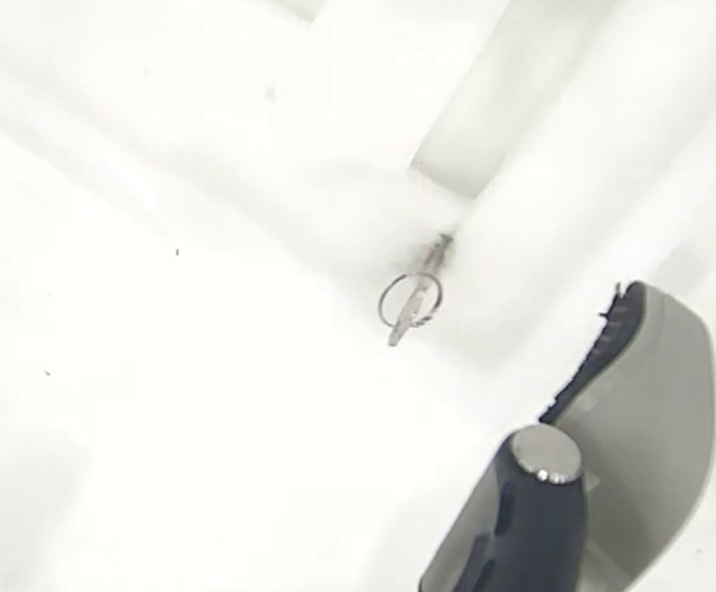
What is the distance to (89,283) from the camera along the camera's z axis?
0.28m

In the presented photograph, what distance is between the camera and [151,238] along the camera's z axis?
261 millimetres

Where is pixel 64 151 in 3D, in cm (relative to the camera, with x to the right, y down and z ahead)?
(-12.7, -6.2, 25.3)

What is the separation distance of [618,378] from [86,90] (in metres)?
0.19

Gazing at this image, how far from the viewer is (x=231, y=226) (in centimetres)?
25.0

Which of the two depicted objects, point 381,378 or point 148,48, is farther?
point 381,378

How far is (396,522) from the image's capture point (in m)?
0.29

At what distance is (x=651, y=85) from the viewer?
17.2 centimetres

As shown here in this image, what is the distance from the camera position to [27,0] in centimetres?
19.2

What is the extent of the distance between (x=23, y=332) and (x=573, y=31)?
0.897 feet

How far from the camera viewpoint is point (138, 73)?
19.5 centimetres

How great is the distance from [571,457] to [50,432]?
1.020ft

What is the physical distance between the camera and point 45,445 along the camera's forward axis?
1.069 feet

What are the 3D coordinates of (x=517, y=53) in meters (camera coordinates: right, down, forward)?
(0.041, -0.064, 0.176)

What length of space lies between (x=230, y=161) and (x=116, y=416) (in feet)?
0.55

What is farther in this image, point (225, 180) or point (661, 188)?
point (225, 180)

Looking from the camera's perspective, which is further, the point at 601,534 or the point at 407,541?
the point at 407,541
